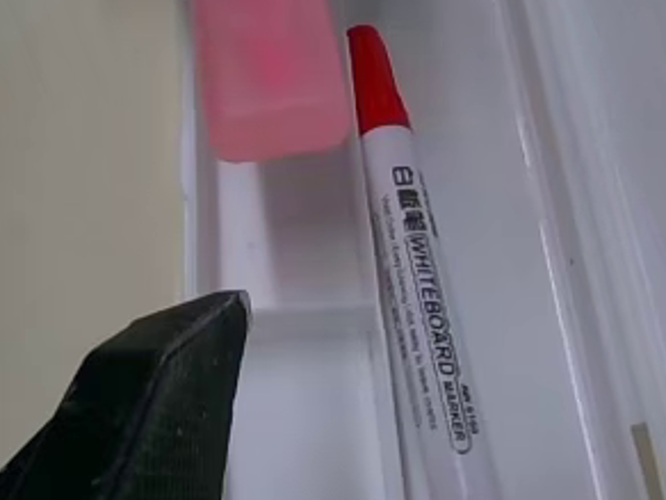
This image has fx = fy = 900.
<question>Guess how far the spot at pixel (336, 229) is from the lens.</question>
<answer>Approx. 20.6 centimetres.</answer>
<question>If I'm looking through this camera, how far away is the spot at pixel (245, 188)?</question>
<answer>Approx. 21.0 centimetres.</answer>
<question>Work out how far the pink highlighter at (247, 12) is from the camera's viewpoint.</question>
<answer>Approx. 17.9 centimetres.</answer>
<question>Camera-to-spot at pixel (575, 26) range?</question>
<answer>Approx. 21.7 centimetres.</answer>
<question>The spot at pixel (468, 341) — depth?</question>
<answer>Approx. 19.6 centimetres.</answer>
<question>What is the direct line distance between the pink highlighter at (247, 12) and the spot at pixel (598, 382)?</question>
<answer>Approx. 10.6 centimetres.</answer>
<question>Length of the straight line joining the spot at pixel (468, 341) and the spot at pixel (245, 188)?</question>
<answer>Approx. 6.2 centimetres.</answer>
